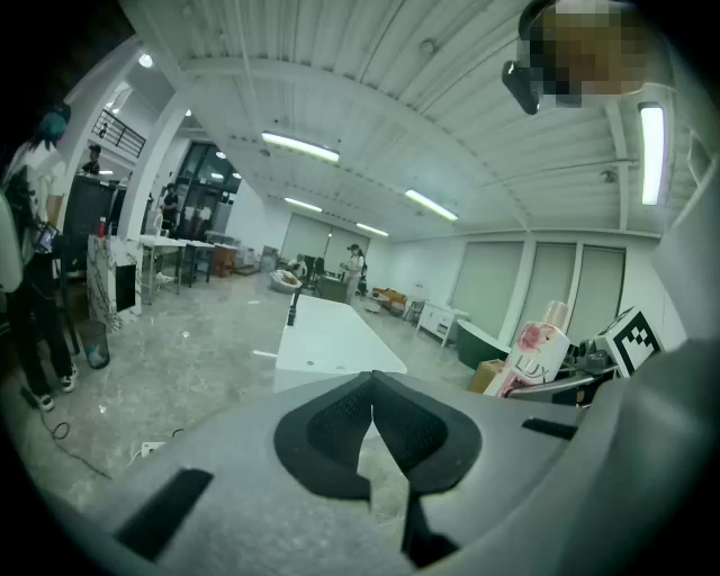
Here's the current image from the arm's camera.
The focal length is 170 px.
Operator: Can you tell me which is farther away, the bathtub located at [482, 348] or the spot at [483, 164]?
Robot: the bathtub located at [482, 348]
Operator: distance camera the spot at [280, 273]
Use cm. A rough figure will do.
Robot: 409 centimetres
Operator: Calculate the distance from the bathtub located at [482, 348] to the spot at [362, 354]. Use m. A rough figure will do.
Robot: 2.43 metres
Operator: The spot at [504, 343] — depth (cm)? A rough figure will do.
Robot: 264 centimetres
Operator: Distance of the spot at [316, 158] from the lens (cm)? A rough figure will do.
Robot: 274 centimetres
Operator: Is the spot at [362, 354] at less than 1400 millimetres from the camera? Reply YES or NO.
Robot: YES
